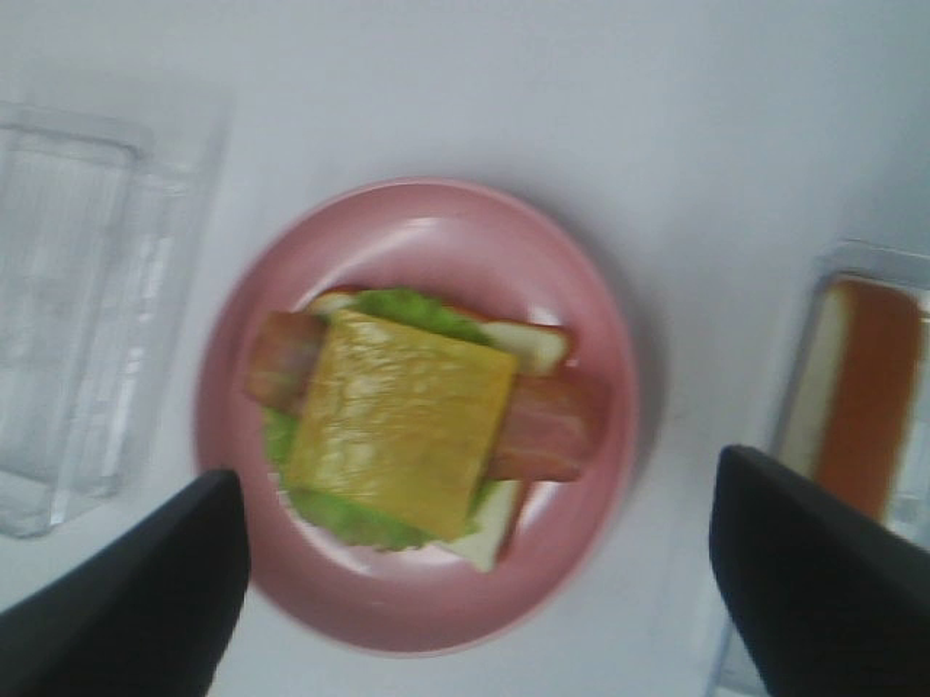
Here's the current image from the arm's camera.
Q1. What's the depth to the plate at (462, 243)? Roughly is fine.
A1. About 35 cm.

Q2. I'm curious how wide the bacon at (285, 347) is. Roughly is fine.
A2. About 3 cm.

Q3. What is the longest measurement of the bacon at (285, 347)? Roughly is fine.
A3. About 4 cm.

Q4. Report the depth value at the bacon at (285, 347). Roughly is fine.
A4. About 33 cm.

